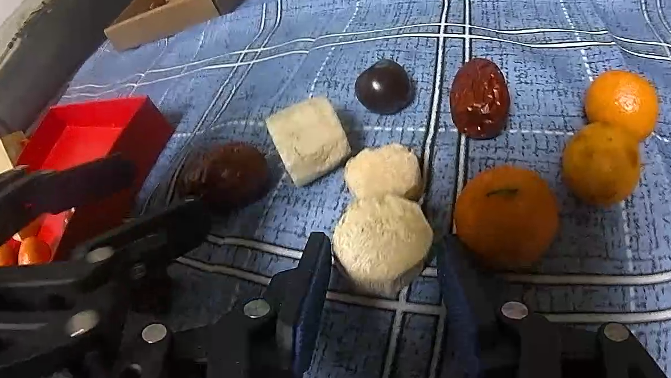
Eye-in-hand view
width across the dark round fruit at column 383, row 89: 2.7 centimeters
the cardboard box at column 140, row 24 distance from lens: 32.4 centimeters
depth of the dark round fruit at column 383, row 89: 17.0 centimeters
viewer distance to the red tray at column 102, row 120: 24.0 centimeters
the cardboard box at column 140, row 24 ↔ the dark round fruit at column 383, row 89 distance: 34.6 centimeters
